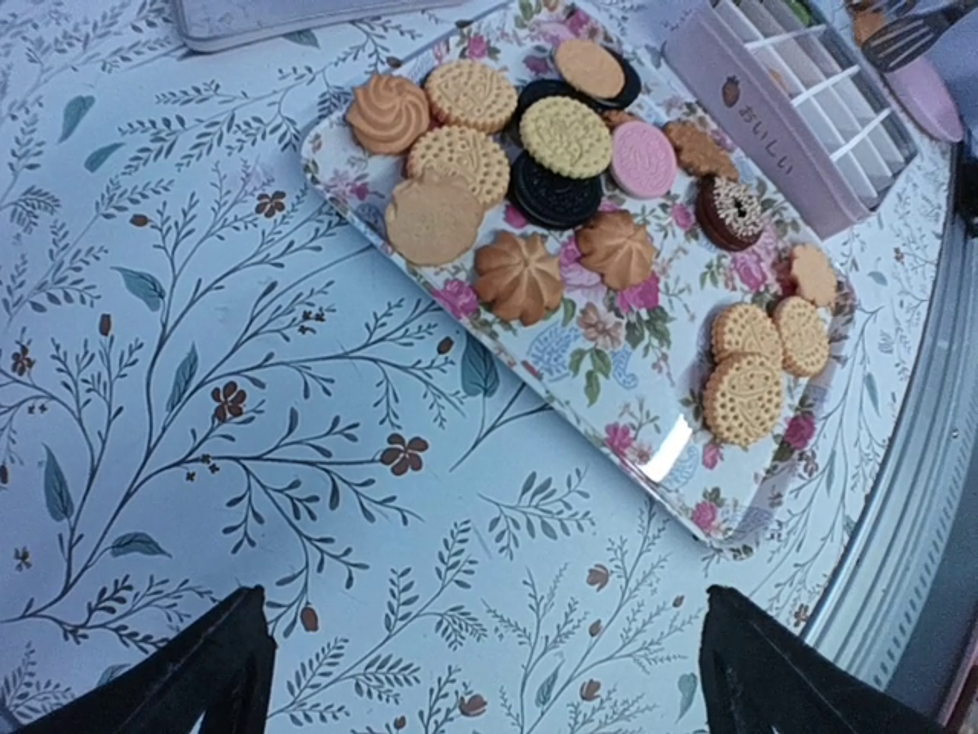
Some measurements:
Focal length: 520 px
In the camera frame (x right, y up, z forward), what are the coordinates of the golden cookie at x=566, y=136 if the origin is placed at the point where the gripper's fingertips meet? Use cm. (3.9, 16.0, 14.1)
